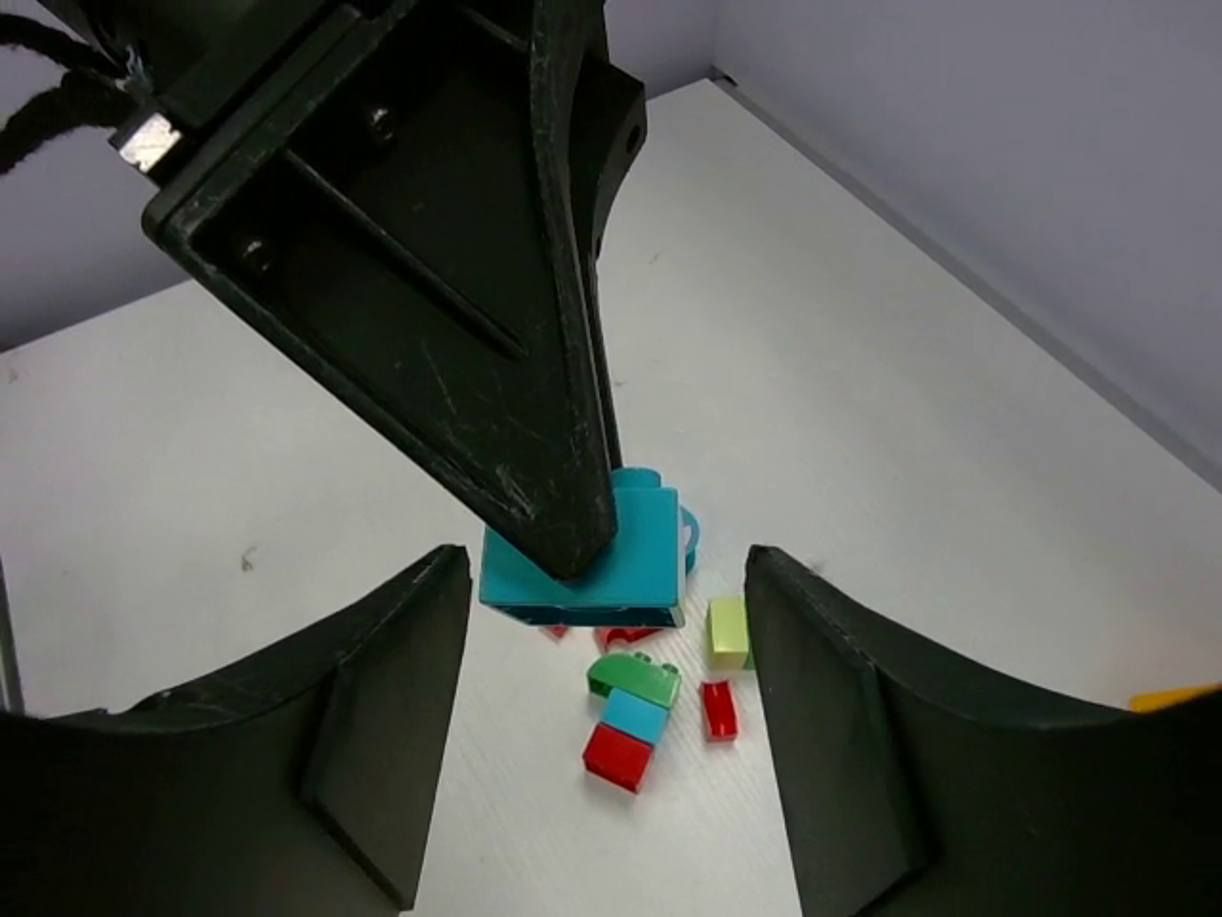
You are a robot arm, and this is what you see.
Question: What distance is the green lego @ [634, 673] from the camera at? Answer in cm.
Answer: 39.6

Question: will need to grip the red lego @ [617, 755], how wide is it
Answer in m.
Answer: 0.030

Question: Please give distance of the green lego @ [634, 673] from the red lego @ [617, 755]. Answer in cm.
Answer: 4.2

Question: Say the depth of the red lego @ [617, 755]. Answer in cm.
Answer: 37.4

